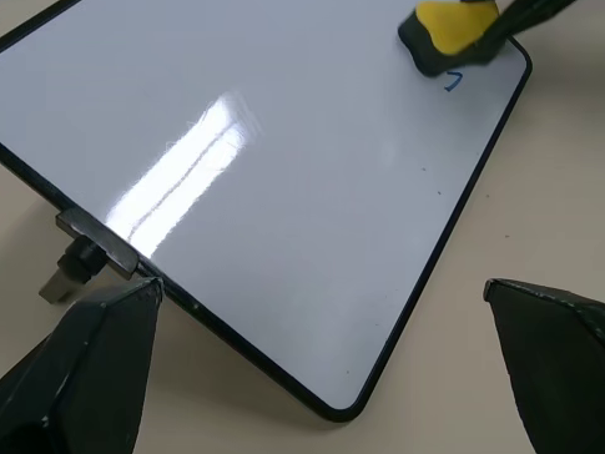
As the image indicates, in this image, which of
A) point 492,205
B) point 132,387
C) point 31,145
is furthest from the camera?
point 492,205

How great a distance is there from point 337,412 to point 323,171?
0.360 ft

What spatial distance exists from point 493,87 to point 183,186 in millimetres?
207

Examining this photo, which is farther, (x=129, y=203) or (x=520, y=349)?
(x=129, y=203)

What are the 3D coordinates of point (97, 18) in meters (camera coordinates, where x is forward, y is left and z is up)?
(0.205, 0.085, 0.087)

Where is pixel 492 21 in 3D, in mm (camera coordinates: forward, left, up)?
(291, -109, 118)

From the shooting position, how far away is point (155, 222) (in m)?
0.193

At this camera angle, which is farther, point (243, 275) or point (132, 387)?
point (243, 275)

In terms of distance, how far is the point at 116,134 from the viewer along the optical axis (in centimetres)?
19.7

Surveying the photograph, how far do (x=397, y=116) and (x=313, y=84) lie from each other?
0.050 m

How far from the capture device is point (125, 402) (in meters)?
0.076

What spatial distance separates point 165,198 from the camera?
198 millimetres

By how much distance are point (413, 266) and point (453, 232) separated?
3.5 cm

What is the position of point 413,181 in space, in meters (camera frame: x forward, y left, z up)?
(0.257, -0.057, 0.023)

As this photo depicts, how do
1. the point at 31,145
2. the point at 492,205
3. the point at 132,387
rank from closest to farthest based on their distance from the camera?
the point at 132,387
the point at 31,145
the point at 492,205

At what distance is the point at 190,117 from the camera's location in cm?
21.5

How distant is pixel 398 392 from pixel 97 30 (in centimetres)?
19.6

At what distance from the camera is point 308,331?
20.6 cm

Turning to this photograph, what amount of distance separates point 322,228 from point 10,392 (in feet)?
0.571

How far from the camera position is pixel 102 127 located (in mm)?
194

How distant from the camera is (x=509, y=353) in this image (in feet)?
0.311

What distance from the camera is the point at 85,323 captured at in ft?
0.229
